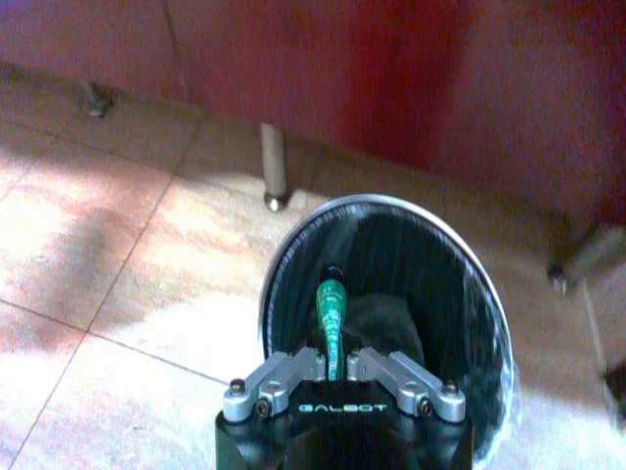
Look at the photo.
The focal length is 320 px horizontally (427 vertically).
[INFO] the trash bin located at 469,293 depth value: 13.3 inches
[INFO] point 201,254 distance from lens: 25.0 inches
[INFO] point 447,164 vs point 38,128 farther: point 38,128
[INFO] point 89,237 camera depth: 25.2 inches
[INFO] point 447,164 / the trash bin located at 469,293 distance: 7.7 inches
